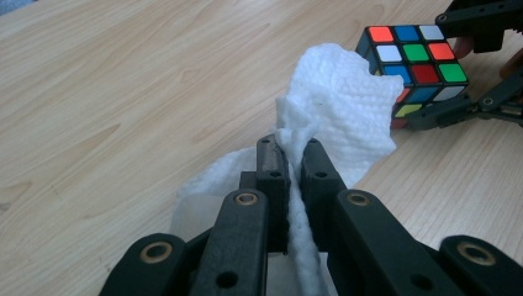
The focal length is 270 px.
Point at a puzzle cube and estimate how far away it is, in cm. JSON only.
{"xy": [406, 51], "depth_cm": 18.0}
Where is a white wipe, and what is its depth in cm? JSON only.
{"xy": [334, 107], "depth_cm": 10.3}
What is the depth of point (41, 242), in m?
0.174
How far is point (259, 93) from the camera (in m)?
0.234
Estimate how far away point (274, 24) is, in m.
0.276
